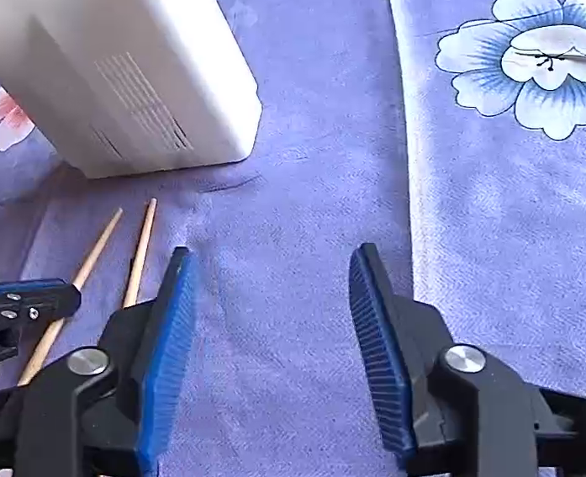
How far from the camera would you say pixel x=407, y=132 is in inches? Round it. Leave out the unit. -> 11
How much distance separates the camera from pixel x=583, y=90 in inches? Round it. Leave out the unit. -> 10
I want to know how far pixel x=277, y=232 is from the camera. (in inches) Round it. Leave out the unit. -> 11
So how far away from us is pixel x=113, y=89 in this picture in inches? Round it. Leave out the unit. -> 10
Pixel x=205, y=421 or pixel x=420, y=140: which one is farther away from the camera? -> pixel x=420, y=140
depth from camera for pixel x=465, y=68
(in inches) Round it. Leave out the unit. -> 11
In three-dimensional space, how far apart are pixel x=277, y=232 and pixel x=420, y=140 in inches? Round it. Leave out the unit. -> 4
